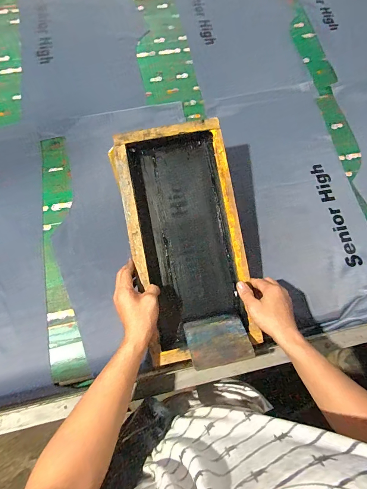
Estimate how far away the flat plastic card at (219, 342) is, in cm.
51.5
